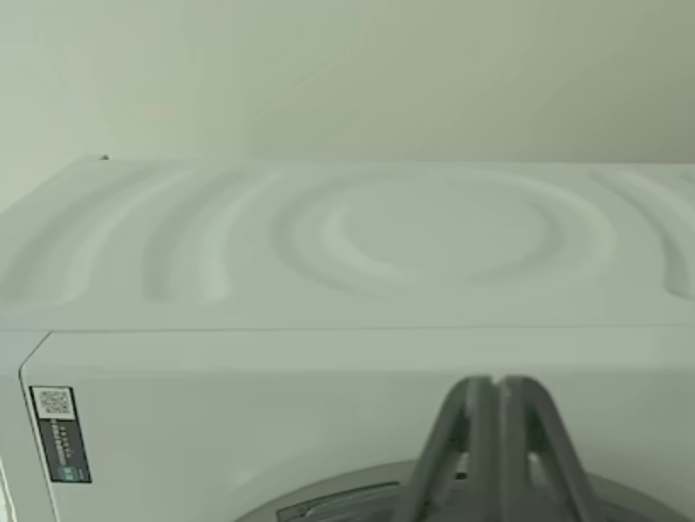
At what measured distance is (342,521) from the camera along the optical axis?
46.4 centimetres

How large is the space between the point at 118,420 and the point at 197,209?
0.924 feet

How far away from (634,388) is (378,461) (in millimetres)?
158

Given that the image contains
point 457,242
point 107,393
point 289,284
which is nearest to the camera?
point 107,393

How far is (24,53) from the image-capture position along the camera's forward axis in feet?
3.71

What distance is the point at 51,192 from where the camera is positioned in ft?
2.51

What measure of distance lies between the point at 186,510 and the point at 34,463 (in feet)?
0.28

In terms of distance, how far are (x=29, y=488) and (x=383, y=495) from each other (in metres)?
0.20

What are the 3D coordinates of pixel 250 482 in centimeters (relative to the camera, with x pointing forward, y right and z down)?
(49.5, -5.8, 12.9)

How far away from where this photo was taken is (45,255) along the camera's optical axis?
2.050 feet

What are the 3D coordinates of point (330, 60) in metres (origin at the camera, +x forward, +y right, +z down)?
(1.093, -0.017, -0.245)

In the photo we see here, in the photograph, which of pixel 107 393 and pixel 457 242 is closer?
pixel 107 393

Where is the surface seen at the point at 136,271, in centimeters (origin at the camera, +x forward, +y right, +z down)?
(59.4, -14.0, 0.8)

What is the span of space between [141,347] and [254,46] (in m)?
0.68

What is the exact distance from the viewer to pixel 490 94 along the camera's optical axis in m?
1.08

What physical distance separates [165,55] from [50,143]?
0.631 feet

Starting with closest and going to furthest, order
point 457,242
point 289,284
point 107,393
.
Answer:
point 107,393 → point 289,284 → point 457,242

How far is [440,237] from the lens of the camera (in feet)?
2.23

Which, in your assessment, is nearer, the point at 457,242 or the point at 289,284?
the point at 289,284

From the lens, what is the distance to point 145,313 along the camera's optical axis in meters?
0.53

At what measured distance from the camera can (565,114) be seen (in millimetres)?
1084

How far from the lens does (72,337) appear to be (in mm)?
503
